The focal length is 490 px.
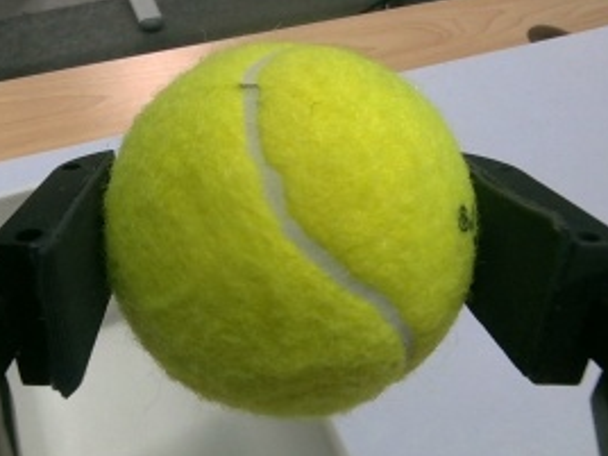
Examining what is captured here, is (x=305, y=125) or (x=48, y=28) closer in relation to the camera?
(x=305, y=125)

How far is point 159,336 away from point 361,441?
171mm

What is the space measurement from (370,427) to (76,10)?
65.26 inches

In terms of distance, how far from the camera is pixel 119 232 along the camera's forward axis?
0.09 metres

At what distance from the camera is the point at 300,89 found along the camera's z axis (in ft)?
0.26

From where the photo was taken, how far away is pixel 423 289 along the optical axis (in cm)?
8.1

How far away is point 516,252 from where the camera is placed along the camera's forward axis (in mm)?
90

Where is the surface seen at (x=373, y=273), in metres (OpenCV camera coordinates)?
(0.010, 0.007, 0.076)

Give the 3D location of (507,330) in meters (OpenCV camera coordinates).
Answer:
(0.036, 0.019, 0.093)

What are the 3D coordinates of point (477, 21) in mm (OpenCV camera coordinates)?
(162, -196, 486)

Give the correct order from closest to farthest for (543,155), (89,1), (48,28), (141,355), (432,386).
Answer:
(141,355)
(432,386)
(543,155)
(48,28)
(89,1)

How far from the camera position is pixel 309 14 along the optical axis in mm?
1656

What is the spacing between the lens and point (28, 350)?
0.07 meters

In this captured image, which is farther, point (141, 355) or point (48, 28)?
point (48, 28)

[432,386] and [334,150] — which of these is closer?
[334,150]

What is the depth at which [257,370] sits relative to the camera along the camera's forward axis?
78 millimetres

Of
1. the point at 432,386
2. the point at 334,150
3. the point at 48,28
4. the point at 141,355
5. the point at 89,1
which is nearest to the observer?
the point at 334,150

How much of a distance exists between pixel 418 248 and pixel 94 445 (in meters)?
0.19

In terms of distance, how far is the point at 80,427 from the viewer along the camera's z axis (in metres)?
0.20

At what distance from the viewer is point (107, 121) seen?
340 mm

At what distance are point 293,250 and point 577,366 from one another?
0.173 feet

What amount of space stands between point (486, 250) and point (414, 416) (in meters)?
0.16

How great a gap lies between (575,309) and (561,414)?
0.20 m
